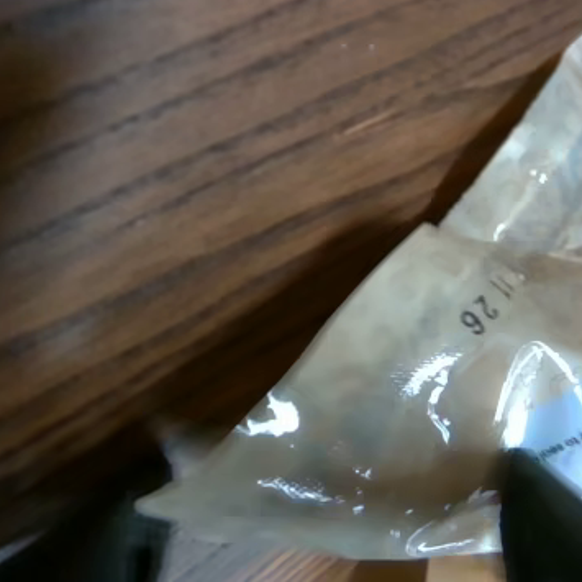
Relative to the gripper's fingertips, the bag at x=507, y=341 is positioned three centimetres right, three centimetres up and zero centimetres forward.
